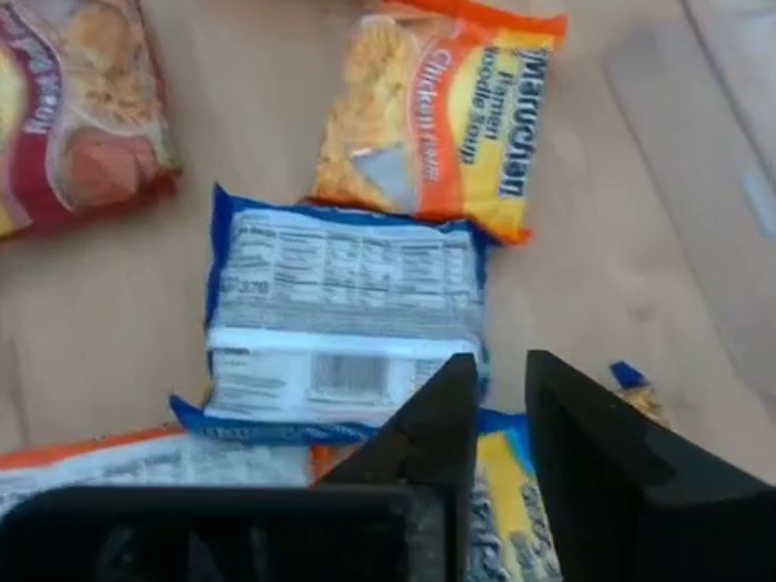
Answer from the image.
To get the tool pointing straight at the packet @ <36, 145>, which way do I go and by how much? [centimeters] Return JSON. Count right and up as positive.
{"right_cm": -18.5, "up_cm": 2.7}
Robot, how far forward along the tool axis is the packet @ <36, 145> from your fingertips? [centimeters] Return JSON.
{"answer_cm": 14.0}
